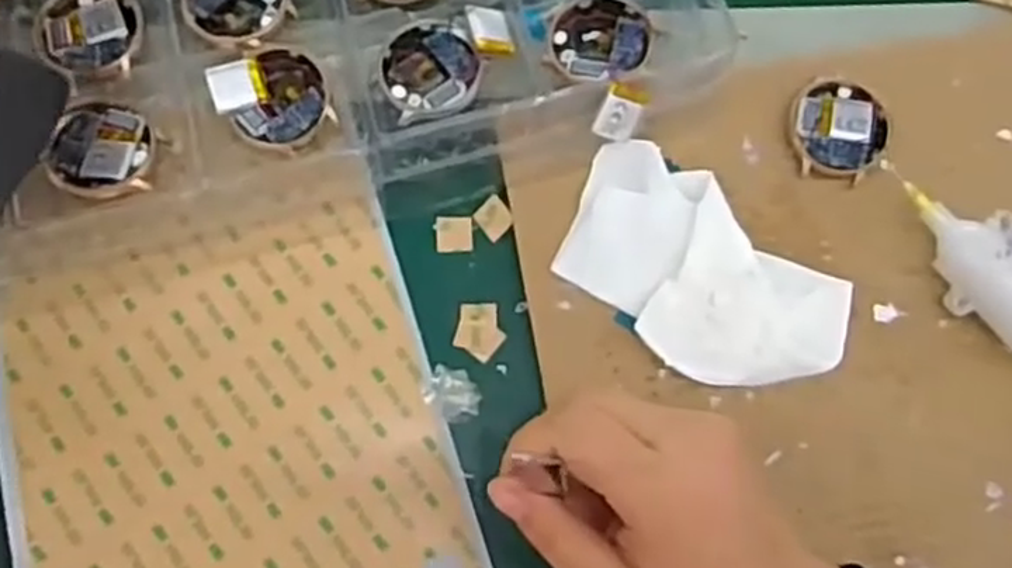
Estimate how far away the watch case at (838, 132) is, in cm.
42.8
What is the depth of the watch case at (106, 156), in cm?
40.0
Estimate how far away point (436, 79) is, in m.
0.408
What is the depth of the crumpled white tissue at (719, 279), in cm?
40.2
